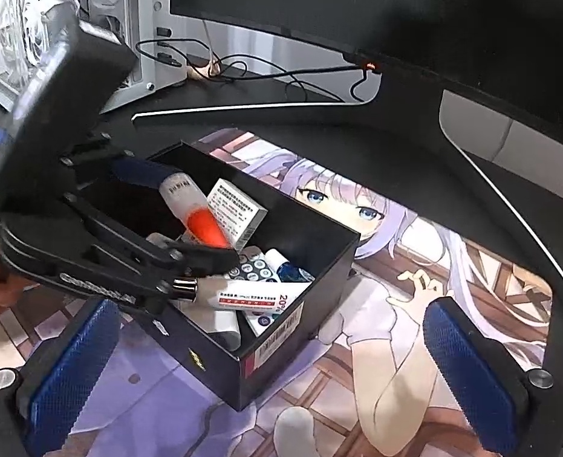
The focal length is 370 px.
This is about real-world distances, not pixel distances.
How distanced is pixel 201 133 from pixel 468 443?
0.440 m

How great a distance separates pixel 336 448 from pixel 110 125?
1.551 feet

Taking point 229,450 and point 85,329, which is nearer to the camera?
point 85,329

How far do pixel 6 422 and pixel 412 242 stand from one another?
0.338 m

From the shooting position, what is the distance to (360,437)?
201 millimetres

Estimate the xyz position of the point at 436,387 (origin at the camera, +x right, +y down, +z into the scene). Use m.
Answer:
(0.108, 0.113, 0.228)

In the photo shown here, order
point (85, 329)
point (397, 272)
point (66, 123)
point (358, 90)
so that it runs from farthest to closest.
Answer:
point (358, 90) → point (397, 272) → point (66, 123) → point (85, 329)

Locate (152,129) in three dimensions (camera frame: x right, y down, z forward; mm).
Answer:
(-174, -132, 465)

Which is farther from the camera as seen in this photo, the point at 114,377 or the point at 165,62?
the point at 165,62

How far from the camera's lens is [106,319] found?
101mm

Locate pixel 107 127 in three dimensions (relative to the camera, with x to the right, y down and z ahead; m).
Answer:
(-0.241, -0.136, 0.459)

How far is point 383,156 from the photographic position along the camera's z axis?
1.492 feet

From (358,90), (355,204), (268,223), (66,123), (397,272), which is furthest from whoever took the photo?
(358,90)

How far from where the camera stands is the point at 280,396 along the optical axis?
0.220 meters

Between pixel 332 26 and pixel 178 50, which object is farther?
pixel 178 50

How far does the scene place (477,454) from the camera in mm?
187

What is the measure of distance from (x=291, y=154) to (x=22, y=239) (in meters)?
0.343

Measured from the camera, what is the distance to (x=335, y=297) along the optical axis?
0.262 meters

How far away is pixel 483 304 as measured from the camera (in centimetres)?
28.5

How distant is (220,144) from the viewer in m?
0.441

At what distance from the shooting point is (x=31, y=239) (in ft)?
0.431

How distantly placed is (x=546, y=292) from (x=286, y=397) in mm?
272

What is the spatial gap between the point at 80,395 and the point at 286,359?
16.8cm
